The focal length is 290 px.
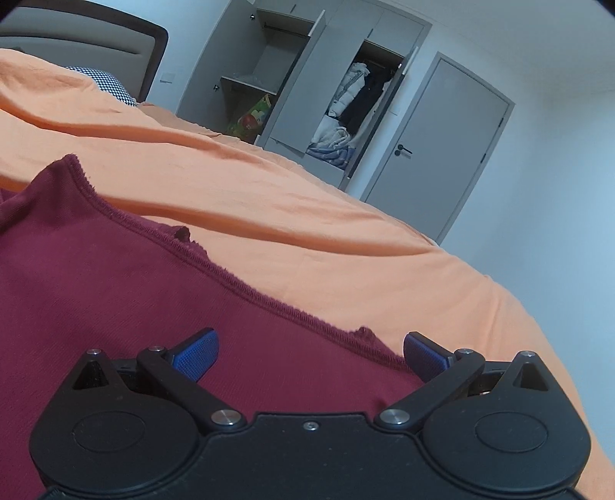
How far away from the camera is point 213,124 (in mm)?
2790

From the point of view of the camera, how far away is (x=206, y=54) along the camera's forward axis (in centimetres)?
199.1

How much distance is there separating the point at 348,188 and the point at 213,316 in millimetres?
2625

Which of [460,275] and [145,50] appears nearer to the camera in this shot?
[460,275]

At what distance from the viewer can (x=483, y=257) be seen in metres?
2.33

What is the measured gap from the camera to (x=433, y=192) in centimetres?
247.6

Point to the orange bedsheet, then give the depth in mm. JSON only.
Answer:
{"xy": [308, 215], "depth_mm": 423}

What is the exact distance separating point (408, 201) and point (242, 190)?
96.44 inches

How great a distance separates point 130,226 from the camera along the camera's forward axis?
181mm

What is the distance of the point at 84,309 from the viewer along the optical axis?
120 millimetres

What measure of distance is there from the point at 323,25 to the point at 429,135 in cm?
141.0

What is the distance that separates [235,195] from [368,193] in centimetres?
240.6

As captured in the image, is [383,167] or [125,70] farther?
[383,167]

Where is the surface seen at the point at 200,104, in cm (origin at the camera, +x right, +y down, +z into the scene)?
(-111.5, -161.3, 240.5)

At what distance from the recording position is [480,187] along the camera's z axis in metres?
2.33

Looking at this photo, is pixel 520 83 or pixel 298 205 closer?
pixel 298 205

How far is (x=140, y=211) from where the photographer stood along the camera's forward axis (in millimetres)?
237

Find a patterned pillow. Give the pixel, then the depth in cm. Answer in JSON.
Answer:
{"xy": [108, 83], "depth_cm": 94.4}

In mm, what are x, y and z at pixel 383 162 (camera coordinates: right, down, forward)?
(657, -955, 2472)
